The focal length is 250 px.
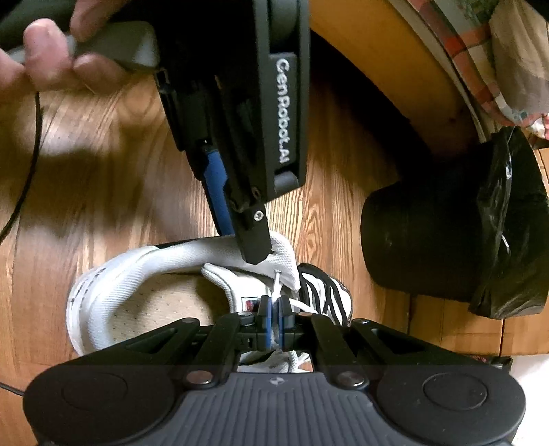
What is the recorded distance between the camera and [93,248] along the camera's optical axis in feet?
0.583

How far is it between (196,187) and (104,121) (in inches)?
4.70

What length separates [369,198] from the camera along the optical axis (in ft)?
1.390

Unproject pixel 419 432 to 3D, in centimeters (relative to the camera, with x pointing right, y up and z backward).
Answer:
(2.8, -3.7, -3.3)

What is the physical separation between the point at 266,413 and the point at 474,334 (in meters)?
0.567

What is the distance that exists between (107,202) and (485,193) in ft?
1.268

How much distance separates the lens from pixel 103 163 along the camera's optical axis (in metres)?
0.185

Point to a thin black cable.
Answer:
[30,172]

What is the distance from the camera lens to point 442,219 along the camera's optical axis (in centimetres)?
28.3

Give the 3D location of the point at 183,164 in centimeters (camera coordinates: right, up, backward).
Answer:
(-9.1, 7.9, -23.7)

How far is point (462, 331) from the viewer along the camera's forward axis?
0.415m

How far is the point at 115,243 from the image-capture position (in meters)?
0.191

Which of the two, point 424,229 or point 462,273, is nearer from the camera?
point 462,273

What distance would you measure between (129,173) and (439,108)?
49.4 centimetres

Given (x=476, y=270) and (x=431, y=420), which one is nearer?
(x=431, y=420)

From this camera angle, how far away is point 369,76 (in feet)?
1.065

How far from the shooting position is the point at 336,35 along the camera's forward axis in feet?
0.828

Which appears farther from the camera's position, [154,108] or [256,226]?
[154,108]

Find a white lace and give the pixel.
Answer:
(275, 285)
